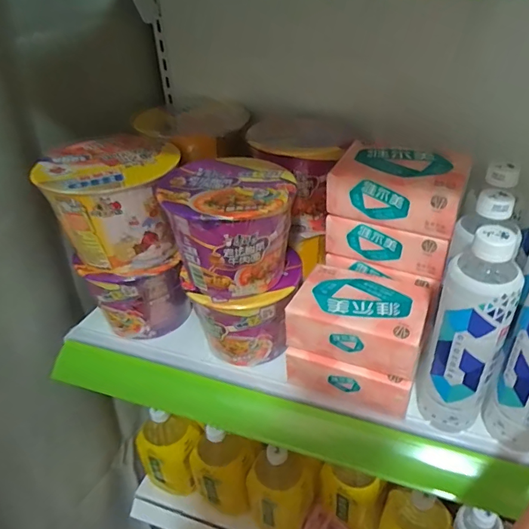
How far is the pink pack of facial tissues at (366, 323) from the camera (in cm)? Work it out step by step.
Edges: (288, 303), (422, 337)
Actual size ≈ 14.5 cm
Apparent size = √((422 − 288)² + (337 − 303)²) = 138 px
Focal length ≈ 440 px
Distance from the camera = focal length × actual size ÷ apparent size = 440 × 14.5 ÷ 138 = 46.2 cm
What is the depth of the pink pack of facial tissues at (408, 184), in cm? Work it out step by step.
Edges: (329, 171), (462, 198)
Actual size ≈ 14.4 cm
Apparent size = √((462 − 329)² + (198 − 171)²) = 136 px
Distance from the camera = focal length × actual size ÷ apparent size = 440 × 14.4 ÷ 136 = 46.6 cm
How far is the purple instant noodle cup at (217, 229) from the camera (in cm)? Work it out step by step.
Edges: (226, 157), (226, 299)
Actual size ≈ 14.9 cm
Apparent size = 299 − 157 = 142 px
Distance from the camera = focal length × actual size ÷ apparent size = 440 × 14.9 ÷ 142 = 46.2 cm
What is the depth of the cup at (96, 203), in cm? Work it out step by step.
Edges: (32, 166), (176, 166)
Actual size ≈ 16.4 cm
Apparent size = 176 − 32 = 144 px
Distance from the camera = focal length × actual size ÷ apparent size = 440 × 16.4 ÷ 144 = 50.1 cm
